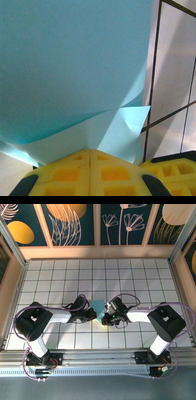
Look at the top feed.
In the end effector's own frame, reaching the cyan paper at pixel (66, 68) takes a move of 0 inches to the left, 2 inches up and 0 inches forward.
